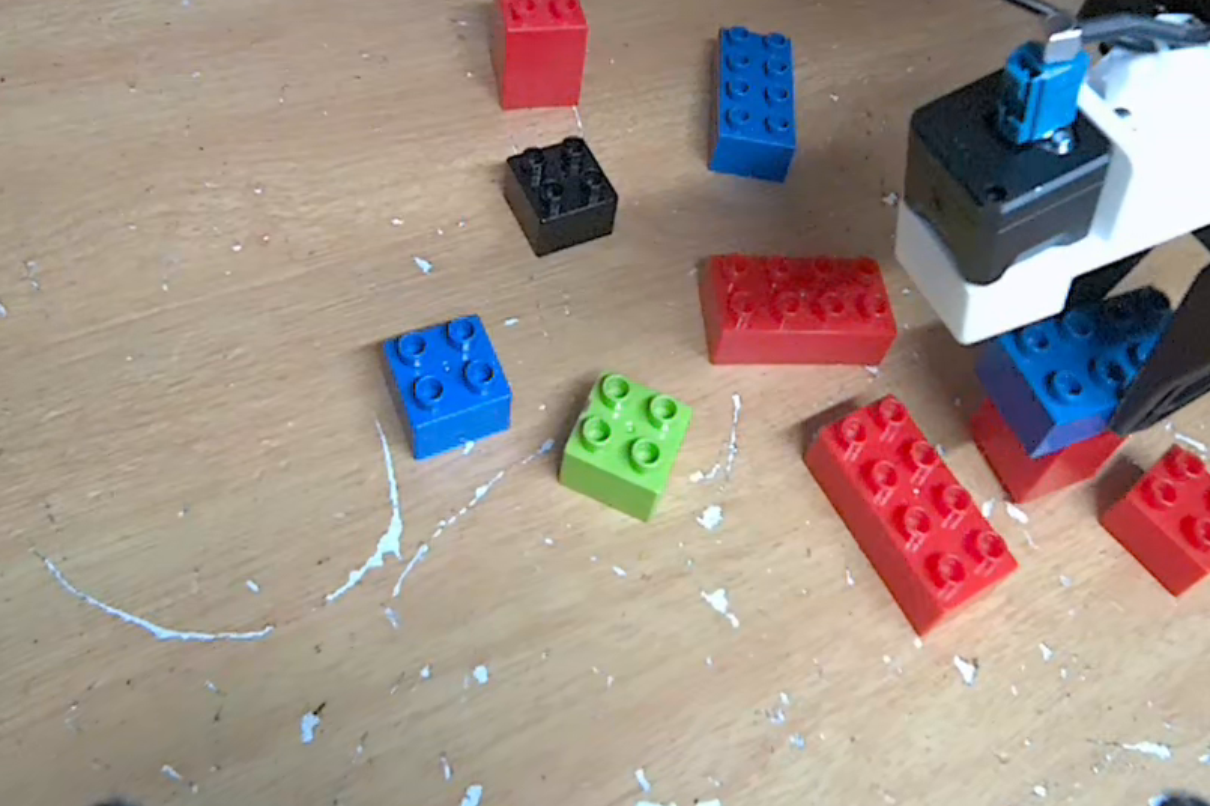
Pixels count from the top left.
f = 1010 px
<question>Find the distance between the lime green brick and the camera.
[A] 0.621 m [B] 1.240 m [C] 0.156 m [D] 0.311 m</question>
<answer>D</answer>
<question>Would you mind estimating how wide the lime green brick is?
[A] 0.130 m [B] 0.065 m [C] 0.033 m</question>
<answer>C</answer>
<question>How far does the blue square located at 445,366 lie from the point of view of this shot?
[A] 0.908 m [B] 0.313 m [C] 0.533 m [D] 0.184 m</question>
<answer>B</answer>
